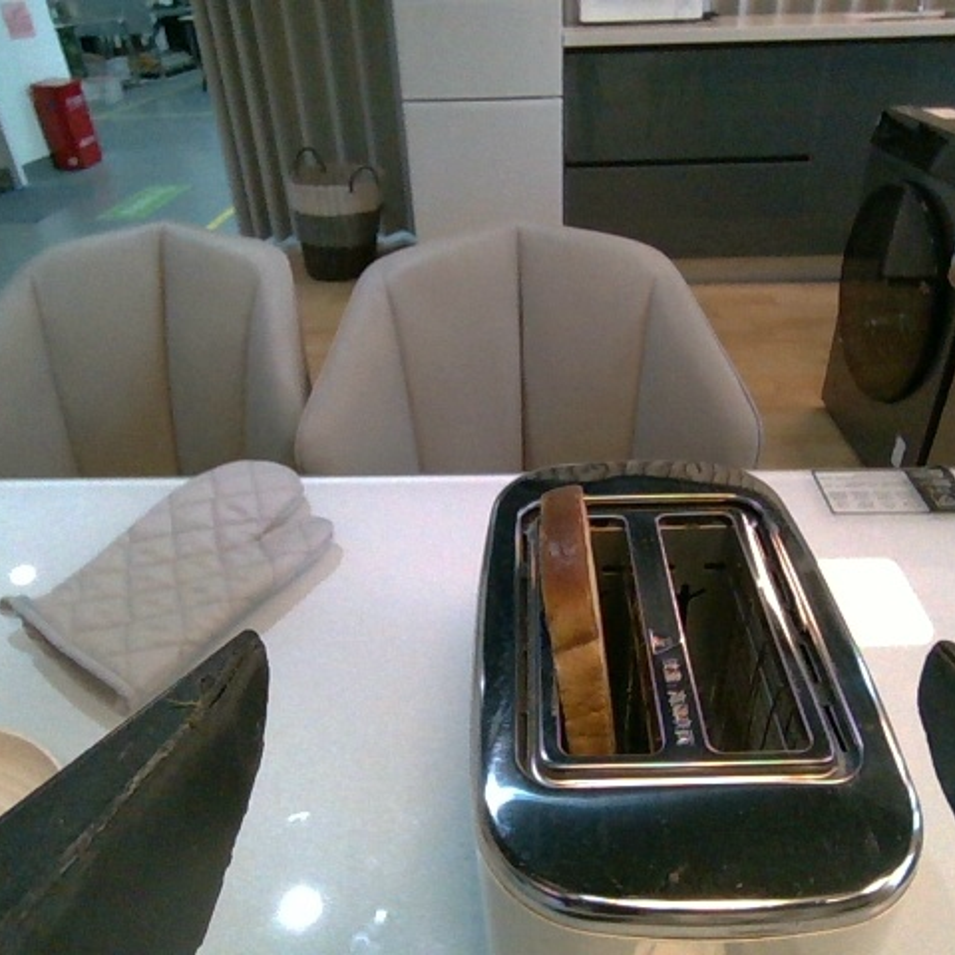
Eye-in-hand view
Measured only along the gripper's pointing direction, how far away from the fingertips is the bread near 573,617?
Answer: Still 15.7 centimetres.
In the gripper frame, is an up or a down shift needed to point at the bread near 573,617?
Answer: The gripper should go down.
